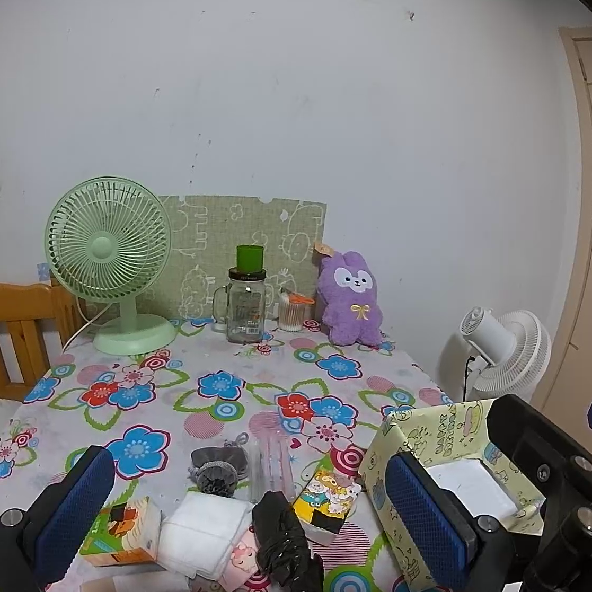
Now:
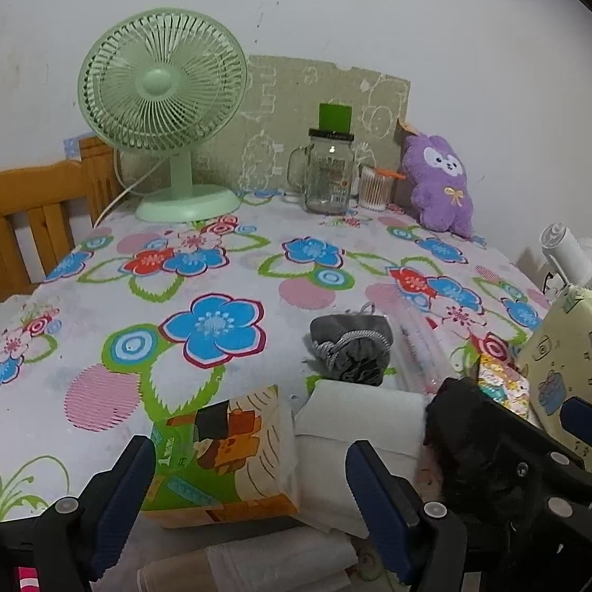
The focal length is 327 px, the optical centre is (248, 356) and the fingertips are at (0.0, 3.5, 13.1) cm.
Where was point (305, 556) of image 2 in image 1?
[161, 584]
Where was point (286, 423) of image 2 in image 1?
[153, 516]
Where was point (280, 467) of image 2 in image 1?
[141, 536]
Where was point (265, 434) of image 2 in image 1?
[137, 520]
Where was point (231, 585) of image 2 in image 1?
out of view
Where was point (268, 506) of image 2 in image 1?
[137, 554]
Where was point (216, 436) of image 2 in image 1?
[118, 520]
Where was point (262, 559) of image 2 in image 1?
[140, 584]
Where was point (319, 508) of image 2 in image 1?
[169, 560]
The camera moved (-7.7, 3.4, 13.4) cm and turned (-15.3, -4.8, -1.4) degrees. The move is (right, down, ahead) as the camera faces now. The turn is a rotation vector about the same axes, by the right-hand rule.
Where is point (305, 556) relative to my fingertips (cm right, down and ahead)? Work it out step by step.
Same point in image 1: (161, 584)
Lens distortion: too large to triangulate
Depth: about 11.7 cm
Right of the camera: about 2.4 cm
Down from the camera: about 8.4 cm
Offset = (right, down, depth) - fingertips = (2.4, 8.4, 11.7) - (0.0, 3.5, 13.1) = (2.4, 4.9, -1.4) cm
Would the fingertips close on that exact spot? no
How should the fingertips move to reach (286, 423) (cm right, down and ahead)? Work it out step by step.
Same point in image 1: (153, 516)
Lens distortion: too large to triangulate
Depth: about 13.5 cm
Right of the camera = (x - centre x) * depth / focal length = (286 - 248) * 13.5 / 327 = 1.6 cm
Down from the camera = (y - centre y) * depth / focal length = (423 - 356) * 13.5 / 327 = 2.8 cm
Offset = (right, down, depth) - fingertips = (1.6, 2.8, 13.5) - (0.0, 3.5, 13.1) = (1.6, -0.7, 0.4) cm
Would the fingertips close on that exact spot? maybe
